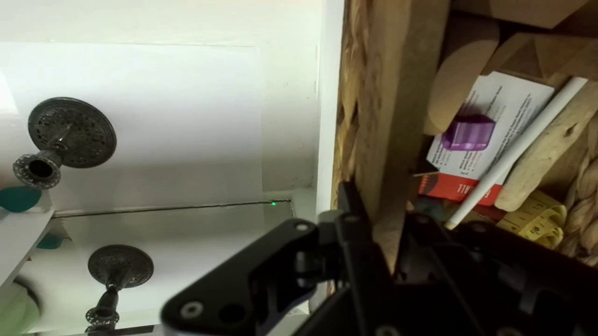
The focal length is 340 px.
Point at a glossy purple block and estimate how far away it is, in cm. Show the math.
Pixel: (468, 133)
Opposite edges: (468, 115), (468, 150)
Size in pixels = 150 - 115 = 35 px
Real size: about 2.2 cm
Distance = focal length * real size / size in pixels = 340 * 2.2 / 35 = 21.4 cm
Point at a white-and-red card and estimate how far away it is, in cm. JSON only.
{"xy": [509, 104], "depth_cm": 21.0}
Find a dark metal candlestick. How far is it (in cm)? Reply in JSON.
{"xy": [70, 136], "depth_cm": 39.6}
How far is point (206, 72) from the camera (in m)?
0.404
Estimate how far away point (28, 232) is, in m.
0.431
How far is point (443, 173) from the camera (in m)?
0.228
